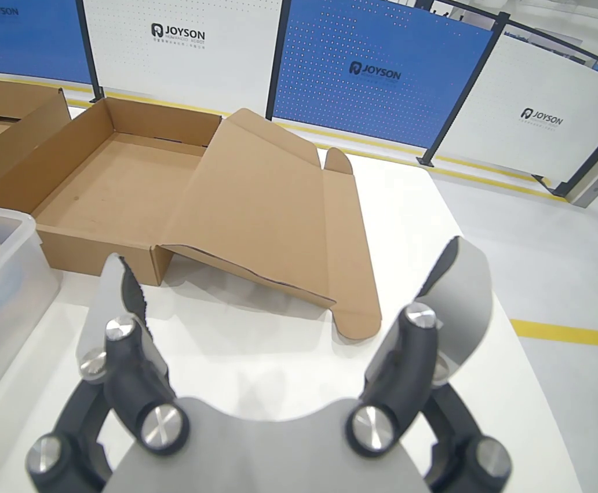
[request] How far does the spot at (538,129) lie from the point of view of this shot in cm? A rough figure will do. Return JSON.
[reply] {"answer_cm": 235}
[request] In the actual world, the spot at (538,129) is how far from the spot at (358,363) in cm? A rough figure will do. Return JSON.
[reply] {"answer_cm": 302}
[request] Estimate the camera's range to the spot at (209,389). In cm, please. A rough figure will do. Return JSON.
[reply] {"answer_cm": 25}
